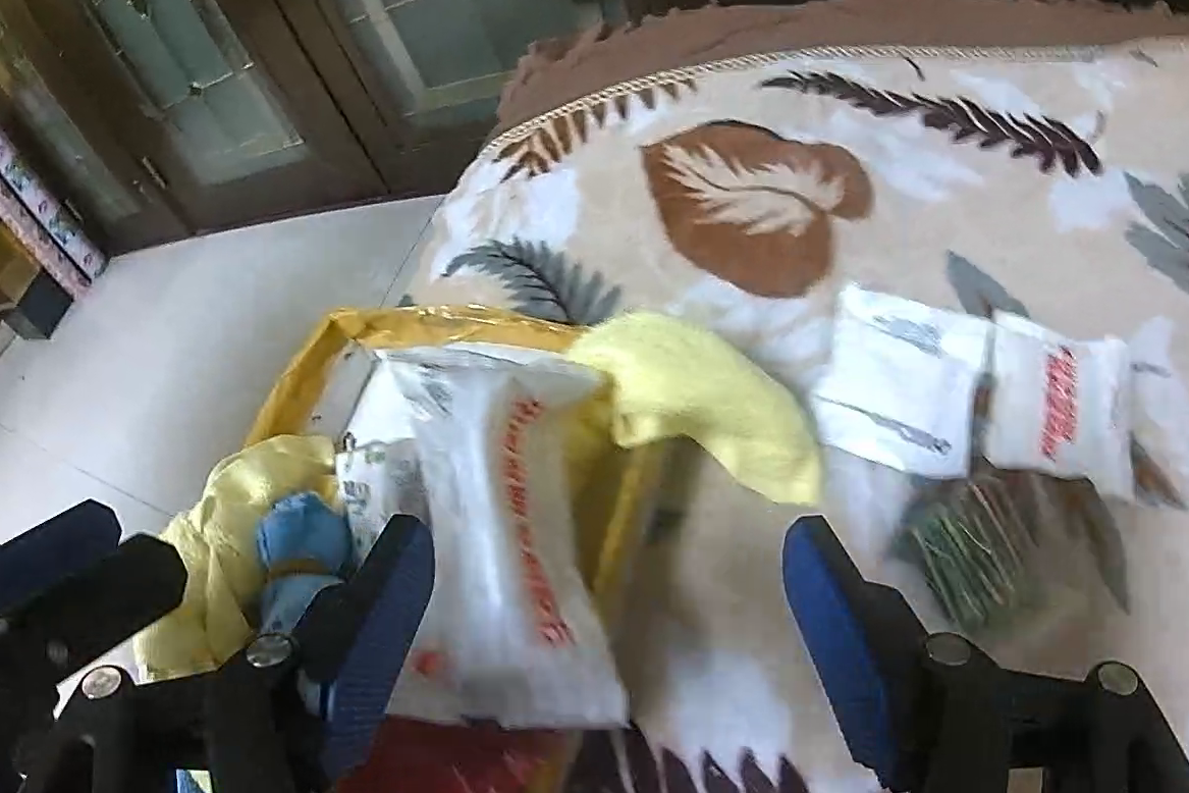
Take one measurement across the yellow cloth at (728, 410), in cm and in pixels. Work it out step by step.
Physical size ≈ 9.8 cm
Endpoints: (564, 351), (819, 443)
Apparent size = √((819 - 564)² + (443 - 351)²) = 271 px
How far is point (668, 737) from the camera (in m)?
0.188
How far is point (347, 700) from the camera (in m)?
0.070
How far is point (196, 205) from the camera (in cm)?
145.9
